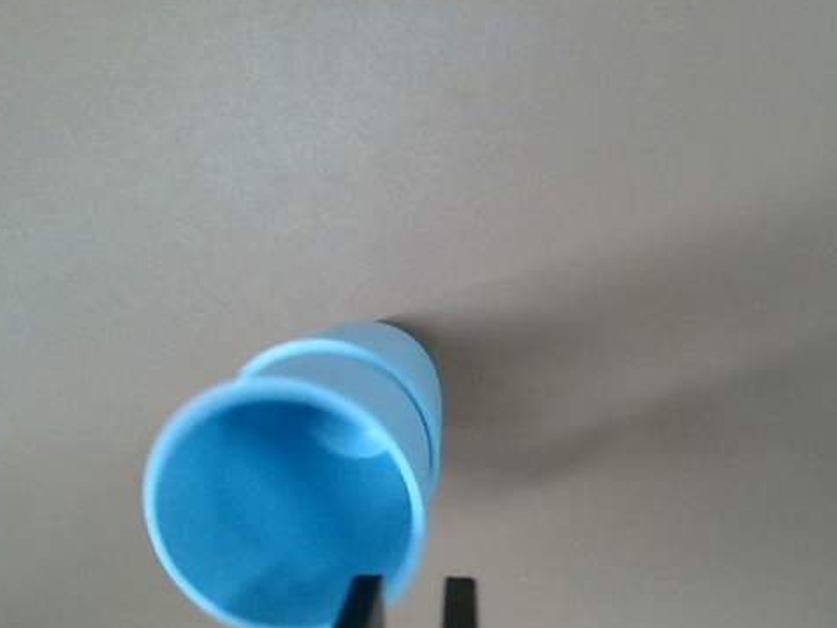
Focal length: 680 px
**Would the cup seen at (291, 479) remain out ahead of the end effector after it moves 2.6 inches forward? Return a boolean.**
true

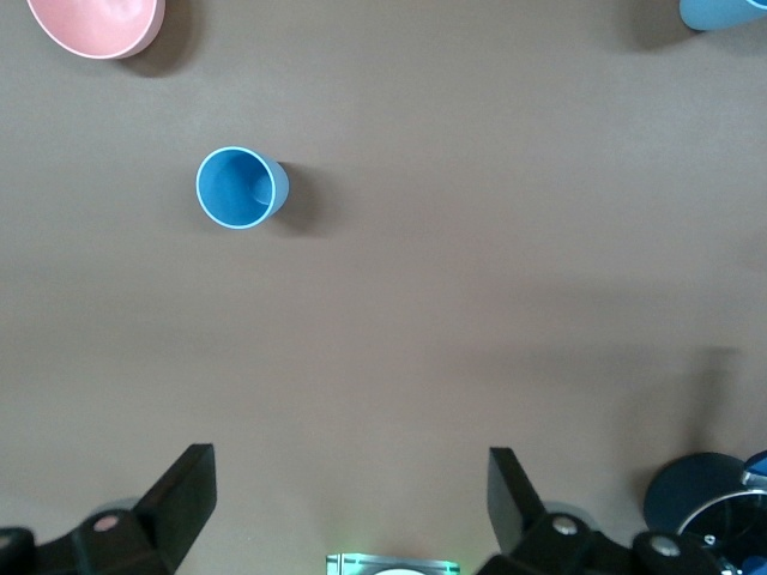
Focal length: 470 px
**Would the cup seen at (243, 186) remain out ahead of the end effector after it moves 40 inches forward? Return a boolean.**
false

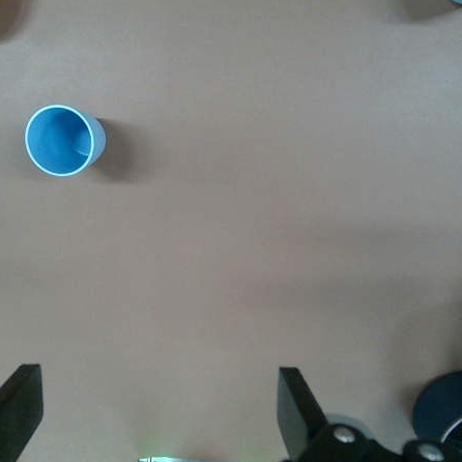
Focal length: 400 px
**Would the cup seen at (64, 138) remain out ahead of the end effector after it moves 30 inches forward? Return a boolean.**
false

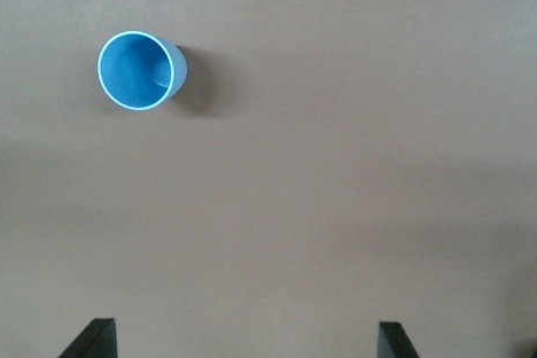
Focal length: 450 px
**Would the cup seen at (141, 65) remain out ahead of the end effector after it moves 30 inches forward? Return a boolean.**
false

